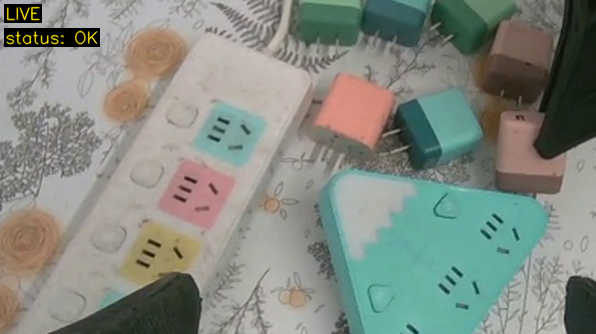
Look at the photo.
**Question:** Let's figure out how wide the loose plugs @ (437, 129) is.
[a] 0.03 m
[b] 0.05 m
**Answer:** b

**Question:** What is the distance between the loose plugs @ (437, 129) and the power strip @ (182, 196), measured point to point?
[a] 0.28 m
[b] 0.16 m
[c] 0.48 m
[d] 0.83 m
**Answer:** b

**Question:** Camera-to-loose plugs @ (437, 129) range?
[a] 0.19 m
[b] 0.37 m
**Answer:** b

